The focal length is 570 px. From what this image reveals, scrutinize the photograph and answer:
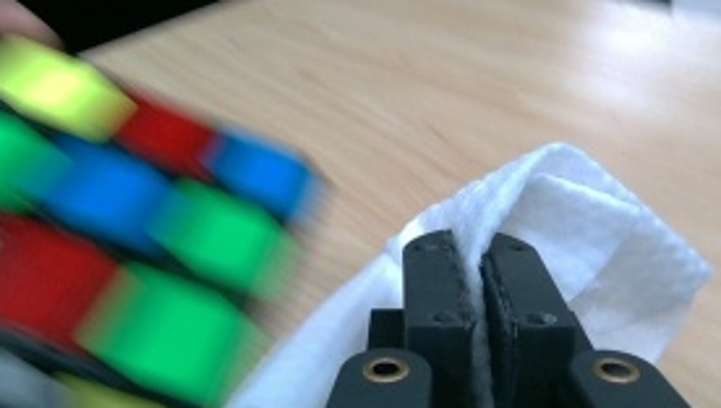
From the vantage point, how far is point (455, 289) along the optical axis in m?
0.103

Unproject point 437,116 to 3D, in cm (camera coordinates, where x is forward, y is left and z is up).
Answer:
(34.2, -4.7, 5.2)

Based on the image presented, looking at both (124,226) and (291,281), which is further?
(291,281)

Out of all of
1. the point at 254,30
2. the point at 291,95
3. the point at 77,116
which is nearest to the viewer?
the point at 77,116

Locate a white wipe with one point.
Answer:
(596, 239)

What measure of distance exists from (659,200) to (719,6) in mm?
2170

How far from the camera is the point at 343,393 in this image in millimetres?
78

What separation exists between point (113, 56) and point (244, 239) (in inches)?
17.66

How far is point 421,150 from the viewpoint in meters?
0.316

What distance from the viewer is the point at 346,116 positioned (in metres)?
0.355

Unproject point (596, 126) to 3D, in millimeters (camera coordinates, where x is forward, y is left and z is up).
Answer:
(314, -135, 44)

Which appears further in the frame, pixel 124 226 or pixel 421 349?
pixel 421 349

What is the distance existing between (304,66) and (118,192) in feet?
1.174

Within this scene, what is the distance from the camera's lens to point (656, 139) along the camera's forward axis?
0.298 m

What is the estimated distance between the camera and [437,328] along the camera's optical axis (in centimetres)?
9.1

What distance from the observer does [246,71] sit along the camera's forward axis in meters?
0.421

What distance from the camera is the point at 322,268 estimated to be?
253mm

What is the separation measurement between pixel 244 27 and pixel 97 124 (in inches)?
17.10
